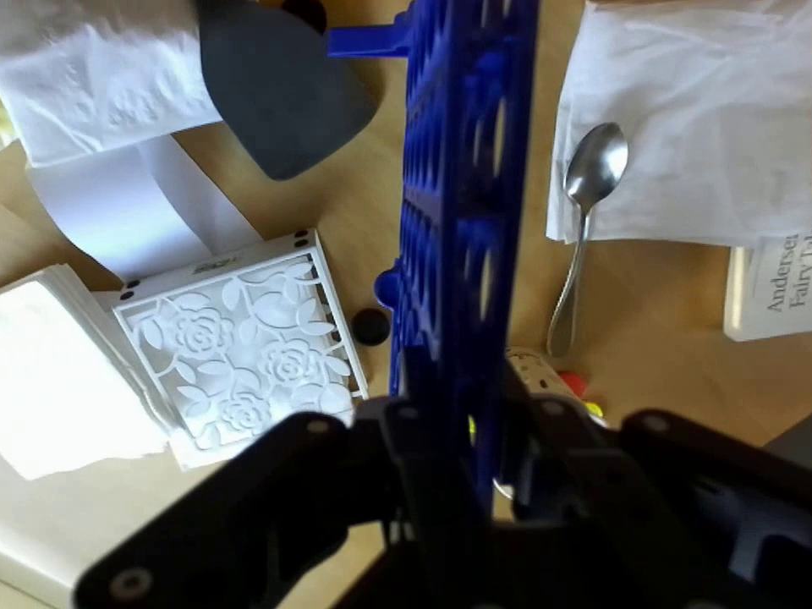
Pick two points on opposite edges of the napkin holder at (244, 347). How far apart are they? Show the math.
Actual size ≈ 15.7 cm
Edges: (151, 379), (341, 317)
Size in the image = √((341 − 151)² + (379 − 317)²) = 200 px
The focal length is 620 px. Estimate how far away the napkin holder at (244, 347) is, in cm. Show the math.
Distance = focal length × actual size ÷ size in the image = 620 × 15.7 ÷ 200 = 48.7 cm
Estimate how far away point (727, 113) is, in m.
0.43
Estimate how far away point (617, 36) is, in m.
0.41
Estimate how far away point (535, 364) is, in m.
0.50
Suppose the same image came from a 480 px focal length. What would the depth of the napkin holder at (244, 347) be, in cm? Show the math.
Distance = focal length × actual size ÷ size in the image = 480 × 15.7 ÷ 200 = 37.7 cm
